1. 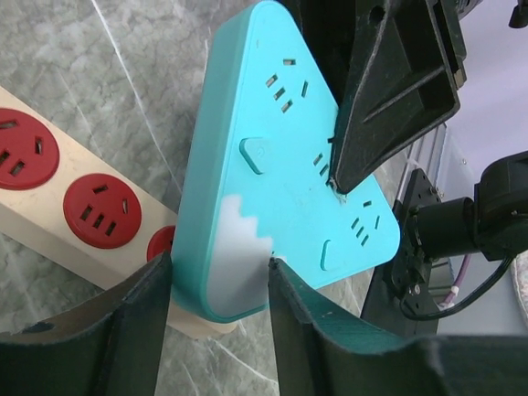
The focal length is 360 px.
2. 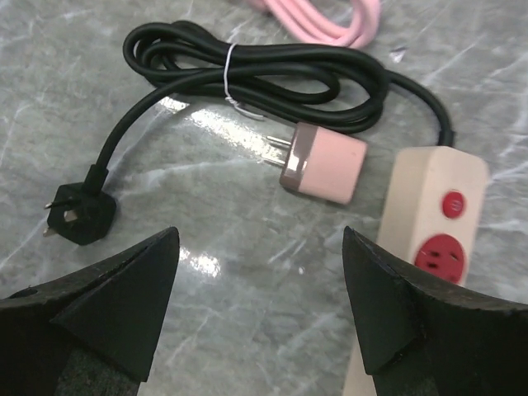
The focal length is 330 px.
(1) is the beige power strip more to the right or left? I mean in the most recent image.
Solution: right
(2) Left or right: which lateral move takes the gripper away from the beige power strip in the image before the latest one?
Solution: right
